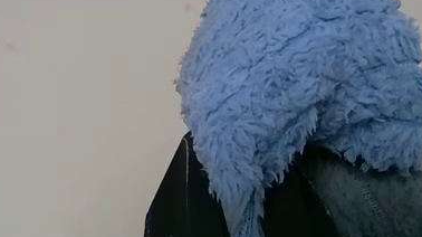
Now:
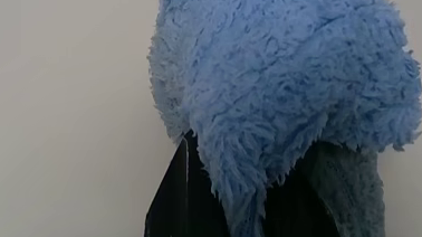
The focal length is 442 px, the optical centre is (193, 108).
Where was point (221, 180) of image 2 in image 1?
moved
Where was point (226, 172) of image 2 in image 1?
moved
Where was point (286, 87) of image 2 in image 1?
moved
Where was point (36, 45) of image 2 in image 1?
hidden
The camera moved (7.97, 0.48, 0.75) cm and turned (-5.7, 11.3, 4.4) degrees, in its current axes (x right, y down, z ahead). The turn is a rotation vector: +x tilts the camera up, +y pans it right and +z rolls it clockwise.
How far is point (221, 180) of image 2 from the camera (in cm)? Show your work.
Same point in image 1: it moved, so can't triangulate
Depth by eye ≈ 8.7 cm
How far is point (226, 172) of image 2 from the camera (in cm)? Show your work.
Same point in image 1: it moved, so can't triangulate
Depth by eye ≈ 8.6 cm
